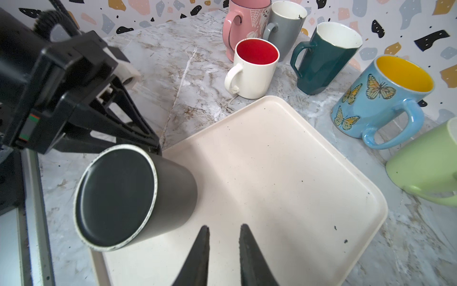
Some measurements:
Which ways, and how much each, should the gripper shift so its fingertips land on the outward handle at <305, 45>?
(A) right by 5.9 inches, down by 4.0 inches, forward by 10.7 inches
(B) right by 5.9 inches, up by 4.0 inches, forward by 10.7 inches
(C) left by 5.9 inches, up by 4.0 inches, forward by 10.7 inches
(D) left by 5.9 inches, down by 4.0 inches, forward by 10.7 inches
B
how much do we translate the arm in the plane perpendicular to the gripper's axis to target the pink mug at <248, 14>
(A) left by 2.0 inches, down by 6.0 inches
(B) right by 2.0 inches, down by 6.0 inches
(C) right by 2.0 inches, up by 6.0 inches
(D) left by 2.0 inches, up by 6.0 inches
C
Robot self-check: advance 20 inches in gripper direction; still short of the pink mug at <248, 14>?
(A) Yes
(B) No
B
Can you confirm the green mug at <413, 167> lies to the right of the end effector?
(A) No
(B) Yes
B
